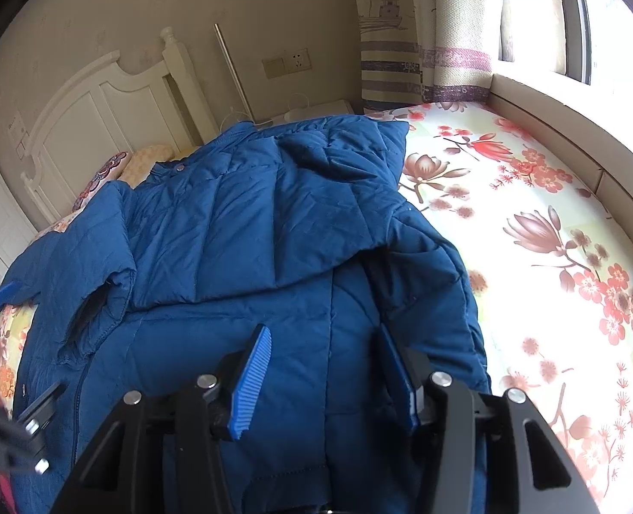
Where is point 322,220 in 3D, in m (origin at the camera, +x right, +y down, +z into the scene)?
(0.003, -0.020, 0.150)

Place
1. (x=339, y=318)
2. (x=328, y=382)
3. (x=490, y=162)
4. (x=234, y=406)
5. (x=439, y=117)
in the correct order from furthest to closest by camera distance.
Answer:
(x=439, y=117)
(x=490, y=162)
(x=339, y=318)
(x=328, y=382)
(x=234, y=406)

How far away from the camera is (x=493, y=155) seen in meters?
0.21

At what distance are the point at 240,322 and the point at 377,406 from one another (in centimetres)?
7.9

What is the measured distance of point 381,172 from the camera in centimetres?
17.4

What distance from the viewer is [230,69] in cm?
74.8

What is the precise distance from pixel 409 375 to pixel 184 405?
0.07m

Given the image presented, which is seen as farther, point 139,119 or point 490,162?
point 139,119

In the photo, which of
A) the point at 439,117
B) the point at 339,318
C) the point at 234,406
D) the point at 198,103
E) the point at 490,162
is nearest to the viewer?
the point at 234,406

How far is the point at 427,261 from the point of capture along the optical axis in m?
0.12

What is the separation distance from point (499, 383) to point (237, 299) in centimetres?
14.6

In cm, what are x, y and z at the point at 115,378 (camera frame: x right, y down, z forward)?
(-13.2, 7.8, 12.2)

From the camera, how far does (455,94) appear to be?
0.949 ft

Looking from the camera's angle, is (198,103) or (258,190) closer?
(258,190)

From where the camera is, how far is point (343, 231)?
0.14m

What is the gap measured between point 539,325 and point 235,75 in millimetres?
1058

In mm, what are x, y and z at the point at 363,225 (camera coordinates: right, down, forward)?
(25, -17, 139)

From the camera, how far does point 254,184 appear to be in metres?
0.19

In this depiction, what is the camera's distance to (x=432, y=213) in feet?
0.59

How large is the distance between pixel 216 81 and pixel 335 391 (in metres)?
1.08

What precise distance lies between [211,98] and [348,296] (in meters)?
1.06

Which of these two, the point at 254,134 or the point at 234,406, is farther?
the point at 254,134

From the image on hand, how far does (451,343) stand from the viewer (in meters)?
0.10
